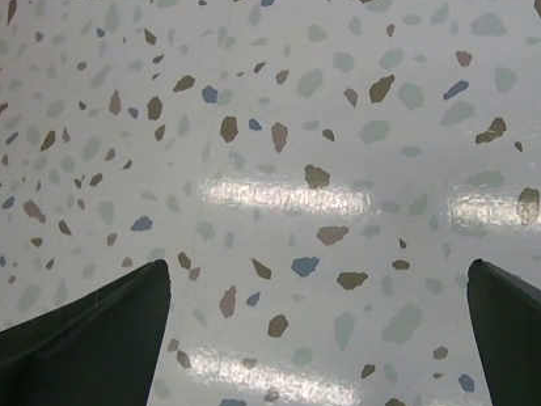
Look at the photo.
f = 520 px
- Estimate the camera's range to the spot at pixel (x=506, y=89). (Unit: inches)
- 11.1 in
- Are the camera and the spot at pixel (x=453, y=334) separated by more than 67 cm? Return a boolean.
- false
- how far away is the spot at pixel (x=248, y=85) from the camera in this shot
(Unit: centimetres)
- 36.5 cm
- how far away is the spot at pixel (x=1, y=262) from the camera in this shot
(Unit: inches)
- 17.8 in
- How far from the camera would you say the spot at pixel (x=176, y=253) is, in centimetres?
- 37.1 cm
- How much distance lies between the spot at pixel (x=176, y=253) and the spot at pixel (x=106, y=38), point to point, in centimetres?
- 19.5 cm
